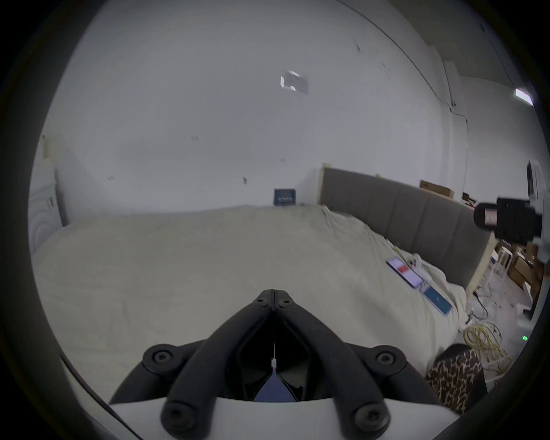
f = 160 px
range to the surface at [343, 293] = 41 cm.
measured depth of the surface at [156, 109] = 68 cm.
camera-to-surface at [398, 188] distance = 62 cm.
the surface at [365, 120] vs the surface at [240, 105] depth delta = 37 cm.
